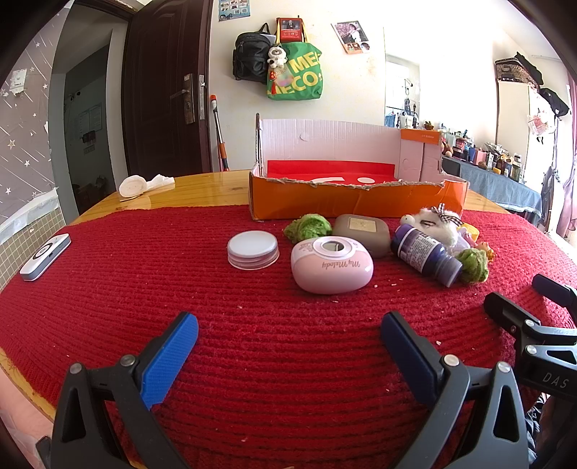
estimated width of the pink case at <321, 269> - 49 millimeters
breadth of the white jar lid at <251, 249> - 36 millimeters
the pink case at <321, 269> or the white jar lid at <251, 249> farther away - the white jar lid
